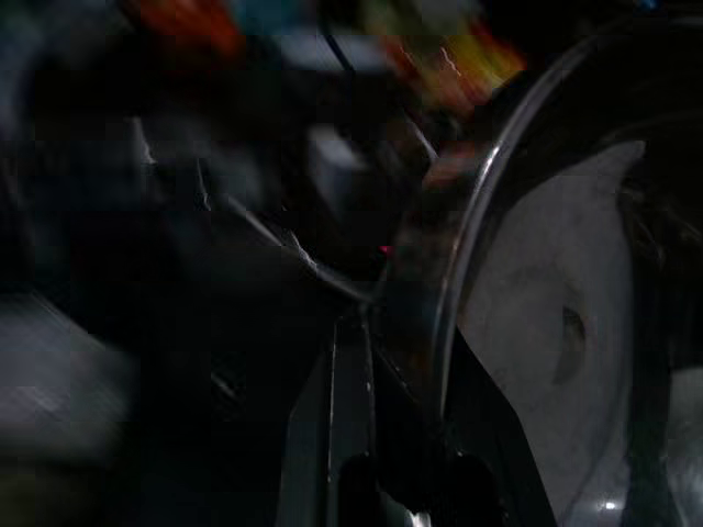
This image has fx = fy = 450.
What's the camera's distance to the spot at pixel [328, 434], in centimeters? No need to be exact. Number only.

7

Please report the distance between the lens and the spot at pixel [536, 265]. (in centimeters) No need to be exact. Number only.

13

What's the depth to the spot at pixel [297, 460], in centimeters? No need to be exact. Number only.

7

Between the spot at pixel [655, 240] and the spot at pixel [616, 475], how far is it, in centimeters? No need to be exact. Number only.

8

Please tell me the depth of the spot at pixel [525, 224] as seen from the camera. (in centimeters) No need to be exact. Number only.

13

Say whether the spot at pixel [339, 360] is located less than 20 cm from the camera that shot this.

yes

